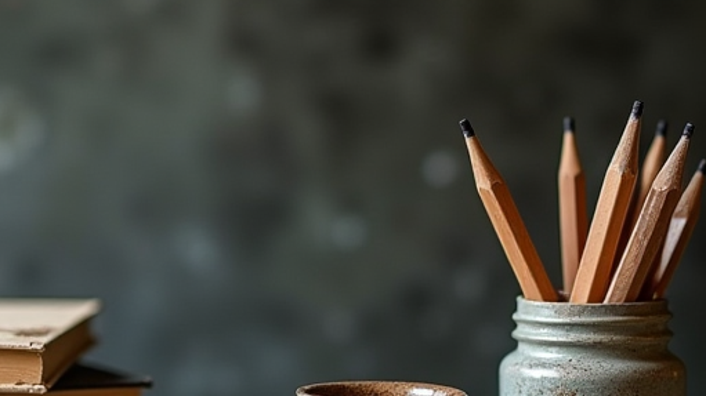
[request] distance camera the pencil near 609,215
Measure in cm. Digits only.
[reply] 72.3
[request] Tell me the distance between the camera and the spot at pixel 260,122. Measure in cm. Digits only.
[reply] 97.0
[request] How much is the distance from the spot at pixel 655,36 to the pencil near 609,215? Measure in cm. Digits only.
[reply] 25.8
[request] depth from camera for the spot at pixel 441,275
Measure in cm. Digits only.
[reply] 97.2
[request] How far is the spot at pixel 655,36 from me, looking through this camera? Measure in cm. Digits only.
[reply] 95.3
[request] Tell me the distance between the camera and the spot at pixel 440,207. Measure in cm. Digits only.
[reply] 96.7
